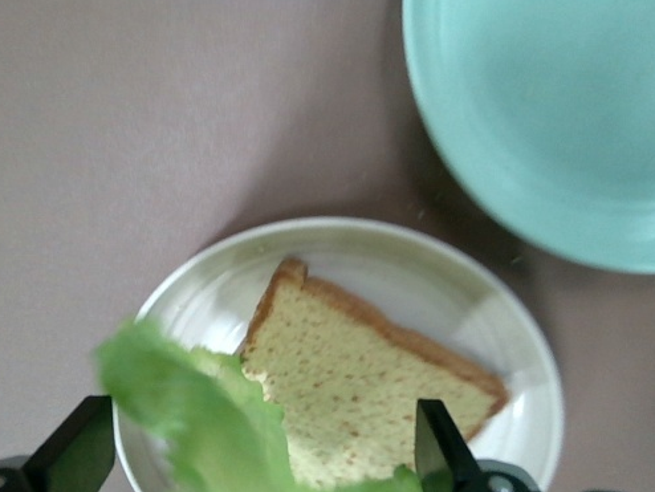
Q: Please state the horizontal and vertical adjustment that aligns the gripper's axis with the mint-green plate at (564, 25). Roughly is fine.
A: right 11 centimetres and up 13 centimetres
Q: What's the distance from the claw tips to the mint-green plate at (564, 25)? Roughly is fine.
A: 18 centimetres
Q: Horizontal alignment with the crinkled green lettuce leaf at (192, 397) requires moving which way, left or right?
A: left
